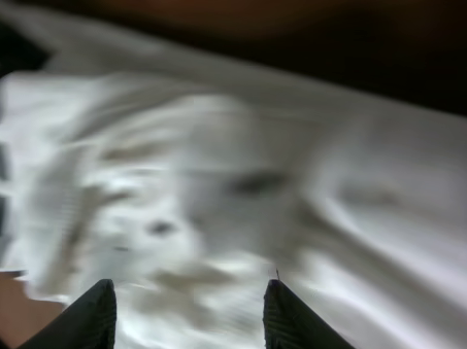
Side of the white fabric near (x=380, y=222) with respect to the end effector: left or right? Right, that's it.
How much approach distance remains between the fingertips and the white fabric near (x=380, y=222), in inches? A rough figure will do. Something like 1 inch.
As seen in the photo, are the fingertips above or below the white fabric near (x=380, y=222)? In the photo, the fingertips are below the white fabric near (x=380, y=222).
